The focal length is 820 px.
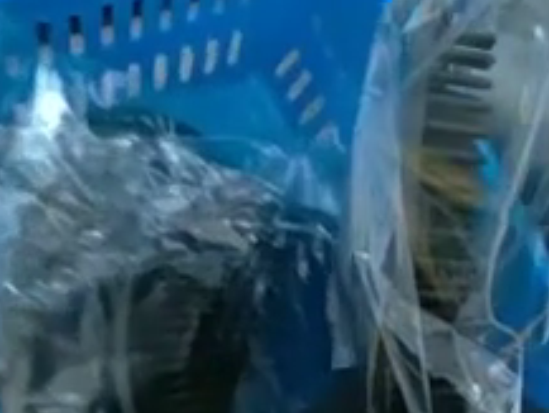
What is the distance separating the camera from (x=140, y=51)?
19.3 cm

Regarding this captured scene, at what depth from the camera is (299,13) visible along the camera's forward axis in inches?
7.91

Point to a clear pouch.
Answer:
(471, 196)

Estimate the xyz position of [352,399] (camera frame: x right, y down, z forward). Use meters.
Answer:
(0.009, 0.022, 0.090)

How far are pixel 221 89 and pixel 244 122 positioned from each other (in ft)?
0.04

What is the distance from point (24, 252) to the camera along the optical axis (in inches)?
6.10

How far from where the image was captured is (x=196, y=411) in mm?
149

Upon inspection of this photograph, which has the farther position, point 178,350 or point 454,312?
point 178,350

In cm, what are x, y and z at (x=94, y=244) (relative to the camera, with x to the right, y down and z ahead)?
(-3.3, 0.7, 15.6)

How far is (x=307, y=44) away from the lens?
20.4cm

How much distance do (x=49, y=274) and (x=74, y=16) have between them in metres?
0.05

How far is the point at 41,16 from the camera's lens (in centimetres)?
16.5

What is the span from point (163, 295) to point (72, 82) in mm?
61

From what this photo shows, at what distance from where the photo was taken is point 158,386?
0.15 m

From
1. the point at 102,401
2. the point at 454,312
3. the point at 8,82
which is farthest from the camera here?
the point at 8,82

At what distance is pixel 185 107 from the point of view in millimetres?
216

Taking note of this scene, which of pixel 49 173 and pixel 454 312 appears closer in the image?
pixel 454 312
